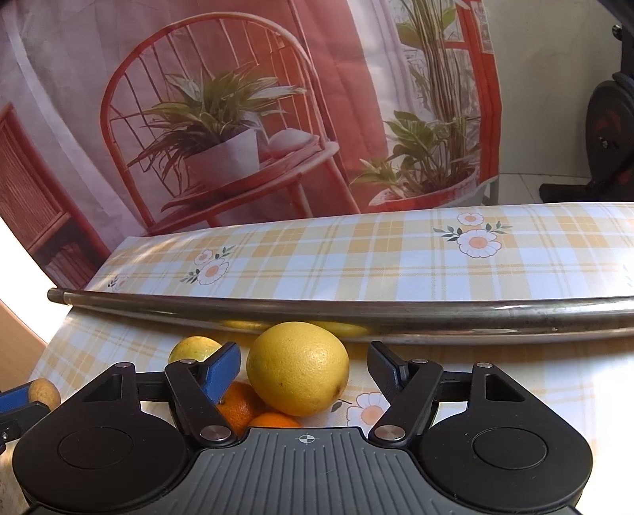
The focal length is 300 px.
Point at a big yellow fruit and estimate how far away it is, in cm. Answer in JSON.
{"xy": [297, 368], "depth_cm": 14.5}
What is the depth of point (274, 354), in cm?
15.2
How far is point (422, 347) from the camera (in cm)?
17.5
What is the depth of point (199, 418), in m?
0.061
